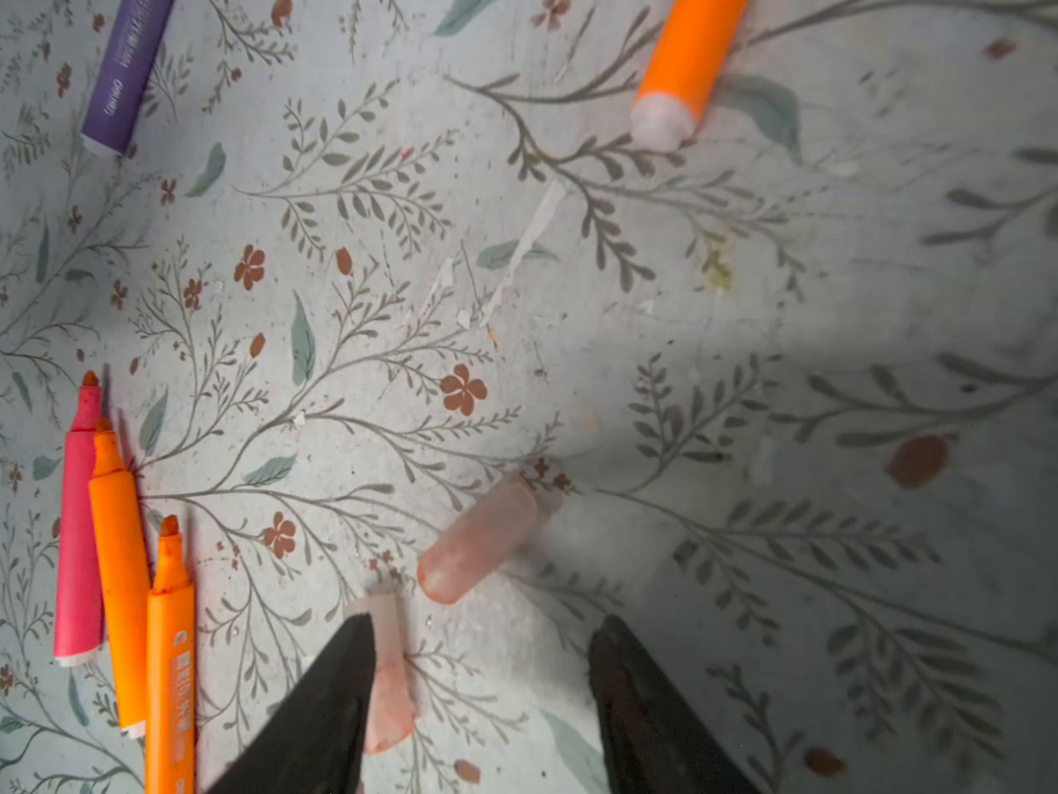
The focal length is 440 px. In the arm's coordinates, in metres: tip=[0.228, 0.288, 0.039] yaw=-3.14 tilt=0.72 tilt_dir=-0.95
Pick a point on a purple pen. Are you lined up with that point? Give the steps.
Purple pen: at (122, 45)
Spot straight below the gripper: (527, 598)
Gap right in the image ≈ -0.182 m
Gap up in the image ≈ 0.203 m
Image right, in the arm's axes = (cos(yaw), sin(yaw)) = (cos(-3.14), sin(-3.14)) = (-1.000, -0.002)
Image up, in the arm's axes = (-sin(yaw), cos(yaw)) = (0.002, -1.000)
Move = gap right × image right + gap up × image up = -0.182 × (-1.000, -0.002) + 0.203 × (0.002, -1.000) = (0.182, -0.203) m
New position = tip + move = (0.228, 0.288) + (0.182, -0.203) = (0.410, 0.085) m
Length of the move = √(0.182² + (-0.203)²) = 0.273 m
Lined up (within 0.02 m)? 0.273 ≥ 0.02, so no
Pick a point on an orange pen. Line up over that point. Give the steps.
Orange pen: at (113, 491)
Spot straight below the gripper: (527, 598)
Gap right in the image ≈ -0.183 m
Gap up in the image ≈ 0.018 m
Image right, in the arm's axes = (cos(yaw), sin(yaw)) = (cos(-3.14), sin(-3.14)) = (-1.000, -0.002)
Image up, in the arm's axes = (-sin(yaw), cos(yaw)) = (0.002, -1.000)
Move = gap right × image right + gap up × image up = -0.183 × (-1.000, -0.002) + 0.018 × (0.002, -1.000) = (0.183, -0.018) m
New position = tip + move = (0.228, 0.288) + (0.183, -0.018) = (0.411, 0.270) m
Length of the move = √(0.183² + (-0.018)²) = 0.184 m
Already lined up (within 0.02 m)? 0.184 ≥ 0.02, so no
